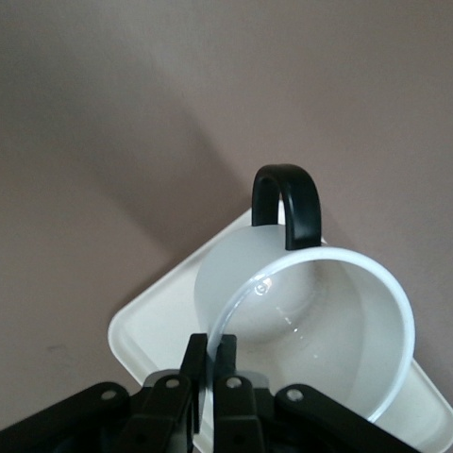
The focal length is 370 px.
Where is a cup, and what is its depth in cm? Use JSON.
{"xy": [319, 316], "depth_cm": 21.7}
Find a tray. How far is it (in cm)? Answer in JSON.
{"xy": [151, 329], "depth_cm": 34.5}
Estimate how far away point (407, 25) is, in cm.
30.6
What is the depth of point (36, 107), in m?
0.32
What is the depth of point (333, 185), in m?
0.33
